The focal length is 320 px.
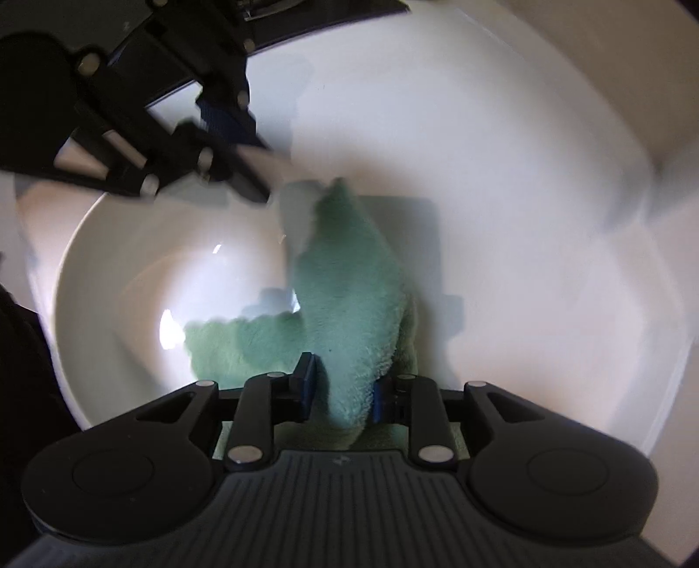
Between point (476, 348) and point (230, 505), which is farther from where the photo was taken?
point (476, 348)

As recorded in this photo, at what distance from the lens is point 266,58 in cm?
26.9

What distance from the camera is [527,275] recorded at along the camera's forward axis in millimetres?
248

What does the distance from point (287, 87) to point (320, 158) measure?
9.0 centimetres

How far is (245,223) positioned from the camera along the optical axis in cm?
21.8

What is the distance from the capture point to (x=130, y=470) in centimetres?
4.4

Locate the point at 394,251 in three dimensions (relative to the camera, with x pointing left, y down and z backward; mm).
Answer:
(-40, -24, -238)

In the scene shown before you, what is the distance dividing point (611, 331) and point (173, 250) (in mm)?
415

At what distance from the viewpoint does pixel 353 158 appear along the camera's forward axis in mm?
251

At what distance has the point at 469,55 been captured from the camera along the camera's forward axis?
1.007 feet

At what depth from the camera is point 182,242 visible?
0.21 meters

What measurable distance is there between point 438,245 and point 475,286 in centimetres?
4.3

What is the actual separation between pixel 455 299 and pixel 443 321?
0.02 metres

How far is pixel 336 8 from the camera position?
0.974ft

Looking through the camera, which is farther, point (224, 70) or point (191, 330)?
point (191, 330)

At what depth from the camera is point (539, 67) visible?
0.32 m

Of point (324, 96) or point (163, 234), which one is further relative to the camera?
point (324, 96)

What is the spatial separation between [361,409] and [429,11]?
496 millimetres

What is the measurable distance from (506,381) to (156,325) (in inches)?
10.56

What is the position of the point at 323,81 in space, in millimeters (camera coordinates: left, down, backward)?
(17, -193, -268)

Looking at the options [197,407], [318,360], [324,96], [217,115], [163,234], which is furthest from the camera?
[324,96]

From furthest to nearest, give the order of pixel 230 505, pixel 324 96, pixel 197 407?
pixel 324 96
pixel 197 407
pixel 230 505

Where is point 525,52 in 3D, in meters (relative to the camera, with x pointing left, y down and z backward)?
(-0.262, -0.329, -0.316)
